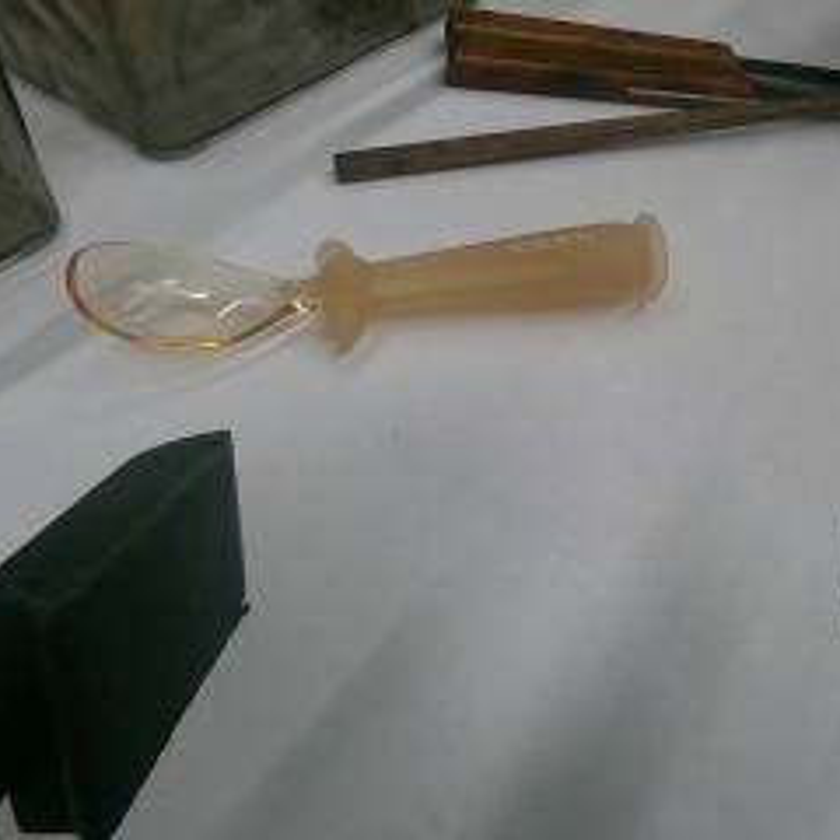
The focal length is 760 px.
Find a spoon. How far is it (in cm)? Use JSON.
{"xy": [166, 299], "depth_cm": 17.5}
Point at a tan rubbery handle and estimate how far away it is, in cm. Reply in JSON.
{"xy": [596, 264], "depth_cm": 17.9}
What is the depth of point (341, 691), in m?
0.13
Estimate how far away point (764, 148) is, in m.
0.24
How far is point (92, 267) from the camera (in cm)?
17.8
